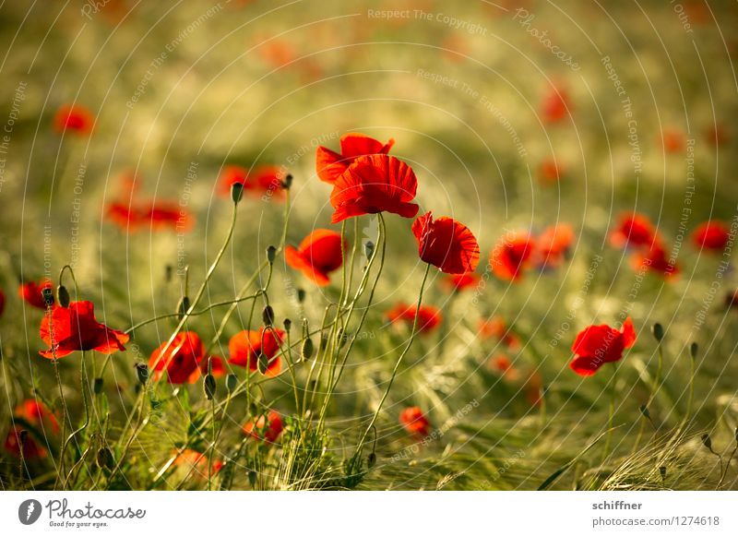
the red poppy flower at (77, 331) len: 68 mm.
